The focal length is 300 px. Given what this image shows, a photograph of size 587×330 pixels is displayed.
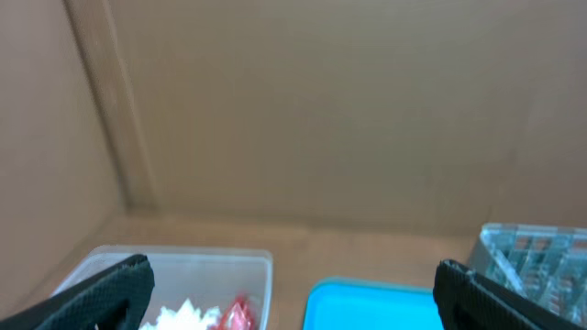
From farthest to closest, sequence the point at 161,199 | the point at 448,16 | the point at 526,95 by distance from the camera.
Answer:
1. the point at 161,199
2. the point at 526,95
3. the point at 448,16

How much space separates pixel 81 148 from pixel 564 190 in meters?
1.030

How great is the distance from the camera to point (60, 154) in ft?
1.984

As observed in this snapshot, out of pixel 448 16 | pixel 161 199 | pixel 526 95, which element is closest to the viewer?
pixel 448 16

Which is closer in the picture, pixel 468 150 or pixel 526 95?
pixel 526 95

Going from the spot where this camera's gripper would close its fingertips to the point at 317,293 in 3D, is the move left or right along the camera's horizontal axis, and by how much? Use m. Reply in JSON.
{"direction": "right", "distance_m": 0.042}

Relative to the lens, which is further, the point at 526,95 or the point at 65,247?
the point at 65,247

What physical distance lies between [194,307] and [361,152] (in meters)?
0.435

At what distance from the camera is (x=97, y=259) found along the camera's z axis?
498 millimetres

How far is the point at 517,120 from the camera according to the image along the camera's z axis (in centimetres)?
55.1

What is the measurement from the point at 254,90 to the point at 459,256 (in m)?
0.552

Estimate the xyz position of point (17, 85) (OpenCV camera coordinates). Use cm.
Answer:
(-47.9, -13.9, 51.0)

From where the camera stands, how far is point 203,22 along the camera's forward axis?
561 mm

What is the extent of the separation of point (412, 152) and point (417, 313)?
0.987 feet

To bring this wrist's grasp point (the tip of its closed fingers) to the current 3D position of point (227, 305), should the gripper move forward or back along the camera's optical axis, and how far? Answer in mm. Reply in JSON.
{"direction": "forward", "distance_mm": 426}

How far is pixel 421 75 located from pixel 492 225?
1.266 feet

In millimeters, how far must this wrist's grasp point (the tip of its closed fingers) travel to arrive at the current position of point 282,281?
511

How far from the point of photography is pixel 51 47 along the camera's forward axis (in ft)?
1.860

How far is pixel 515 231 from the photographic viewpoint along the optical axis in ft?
1.760

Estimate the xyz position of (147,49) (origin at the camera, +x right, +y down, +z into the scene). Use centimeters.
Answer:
(-30.1, -23.9, 60.4)

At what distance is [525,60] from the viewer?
1.652 feet

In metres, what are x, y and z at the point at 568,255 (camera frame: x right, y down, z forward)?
(0.502, 0.164, 0.542)

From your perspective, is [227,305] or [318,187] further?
[318,187]

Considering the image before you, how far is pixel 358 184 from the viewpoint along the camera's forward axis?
26.29 inches

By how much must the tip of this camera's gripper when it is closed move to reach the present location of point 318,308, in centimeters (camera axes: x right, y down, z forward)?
(4.2, 21.3, 41.9)

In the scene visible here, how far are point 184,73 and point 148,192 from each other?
350mm

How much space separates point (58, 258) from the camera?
619 millimetres
